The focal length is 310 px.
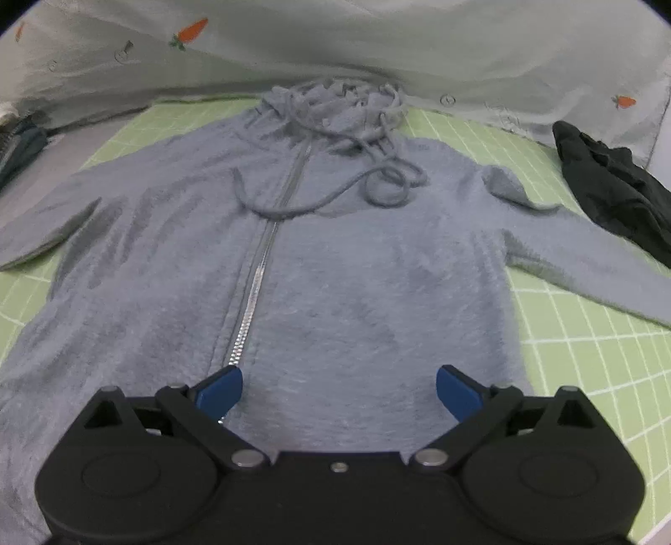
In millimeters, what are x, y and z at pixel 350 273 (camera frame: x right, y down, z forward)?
(5, -11, 197)

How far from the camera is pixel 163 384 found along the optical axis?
5.57 inches

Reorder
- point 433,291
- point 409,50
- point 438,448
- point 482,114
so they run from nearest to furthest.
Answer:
point 438,448, point 433,291, point 409,50, point 482,114

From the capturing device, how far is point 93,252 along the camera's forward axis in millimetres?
194

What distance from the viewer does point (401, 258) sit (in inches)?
8.08

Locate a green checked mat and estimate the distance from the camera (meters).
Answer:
(587,352), 0.190 meters

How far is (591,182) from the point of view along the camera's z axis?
314 millimetres

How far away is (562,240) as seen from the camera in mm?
270

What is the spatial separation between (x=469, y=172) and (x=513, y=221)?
0.225 feet

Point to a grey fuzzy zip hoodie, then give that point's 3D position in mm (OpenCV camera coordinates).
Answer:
(335, 260), at (-5, -20, 202)

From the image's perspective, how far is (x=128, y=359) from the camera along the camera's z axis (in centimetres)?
14.4

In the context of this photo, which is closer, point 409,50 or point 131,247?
point 131,247

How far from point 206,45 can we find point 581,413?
58.3 centimetres

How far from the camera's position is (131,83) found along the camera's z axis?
36.6cm

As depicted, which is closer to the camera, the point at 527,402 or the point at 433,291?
the point at 527,402

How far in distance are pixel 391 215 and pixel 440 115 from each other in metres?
0.34

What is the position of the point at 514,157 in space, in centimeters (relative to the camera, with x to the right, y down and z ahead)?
(25.8, -20.2, 38.8)

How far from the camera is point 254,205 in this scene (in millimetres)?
231

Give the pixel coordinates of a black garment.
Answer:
(607,188)

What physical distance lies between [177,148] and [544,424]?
0.40m
